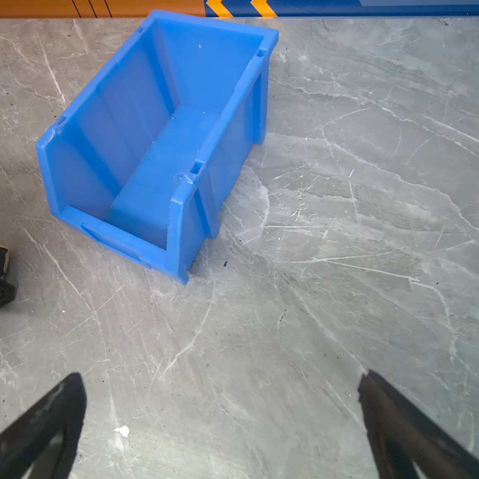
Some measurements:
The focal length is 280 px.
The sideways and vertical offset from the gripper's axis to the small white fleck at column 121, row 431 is 3.4 inches left and 6.8 inches down.
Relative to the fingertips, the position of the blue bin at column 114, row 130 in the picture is higher.
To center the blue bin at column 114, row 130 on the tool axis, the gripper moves 4.6 inches left and 1.5 inches up.
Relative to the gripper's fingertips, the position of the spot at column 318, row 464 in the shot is lower.
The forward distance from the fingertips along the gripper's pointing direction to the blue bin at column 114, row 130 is 10.4 inches.
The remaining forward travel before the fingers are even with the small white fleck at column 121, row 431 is 3.2 inches.
